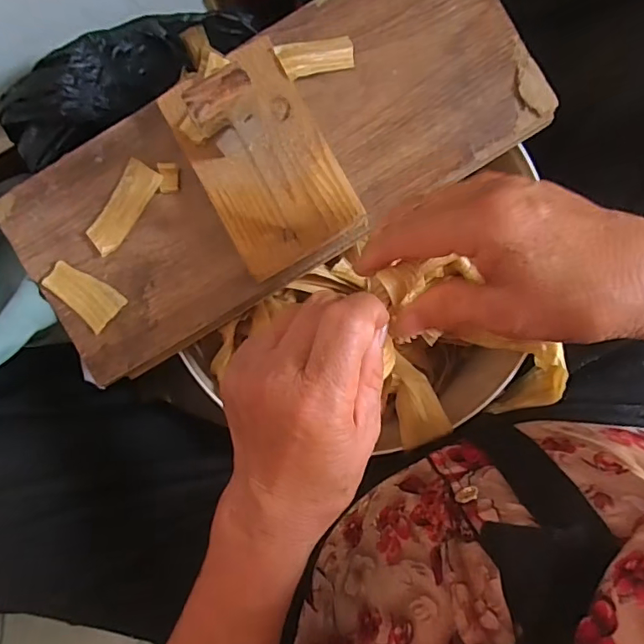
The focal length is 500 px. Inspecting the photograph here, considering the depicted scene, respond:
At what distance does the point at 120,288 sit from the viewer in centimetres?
37.0

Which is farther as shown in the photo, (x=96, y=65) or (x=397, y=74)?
(x=96, y=65)

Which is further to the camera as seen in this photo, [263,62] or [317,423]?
[263,62]

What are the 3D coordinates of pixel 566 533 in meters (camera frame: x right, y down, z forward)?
(0.115, 0.100, 0.237)

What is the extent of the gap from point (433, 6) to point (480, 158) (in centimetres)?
11.3

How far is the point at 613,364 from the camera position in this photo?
384 mm

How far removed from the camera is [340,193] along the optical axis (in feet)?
1.136

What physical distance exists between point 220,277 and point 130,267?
0.217 ft

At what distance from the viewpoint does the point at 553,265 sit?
206 millimetres

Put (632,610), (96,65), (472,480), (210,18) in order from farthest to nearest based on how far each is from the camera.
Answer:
(210,18) > (96,65) > (472,480) > (632,610)

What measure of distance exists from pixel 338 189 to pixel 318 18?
126 millimetres

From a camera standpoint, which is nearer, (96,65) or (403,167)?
(403,167)

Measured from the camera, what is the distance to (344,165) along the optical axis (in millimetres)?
362

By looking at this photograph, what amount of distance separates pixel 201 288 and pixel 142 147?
0.109 metres

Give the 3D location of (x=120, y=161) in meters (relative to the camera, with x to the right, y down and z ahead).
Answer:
(-0.147, -0.117, 0.365)

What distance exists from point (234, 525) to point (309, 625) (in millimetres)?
155

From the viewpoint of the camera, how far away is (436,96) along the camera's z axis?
14.28 inches

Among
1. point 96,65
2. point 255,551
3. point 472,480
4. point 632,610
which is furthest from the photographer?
point 96,65

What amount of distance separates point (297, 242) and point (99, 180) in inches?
6.11

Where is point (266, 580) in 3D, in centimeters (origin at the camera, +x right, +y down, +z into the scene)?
(-2.7, 12.4, 24.0)

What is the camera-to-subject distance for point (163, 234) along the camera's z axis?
14.61 inches

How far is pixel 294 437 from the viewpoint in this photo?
0.215 meters

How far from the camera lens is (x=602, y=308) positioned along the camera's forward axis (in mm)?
203
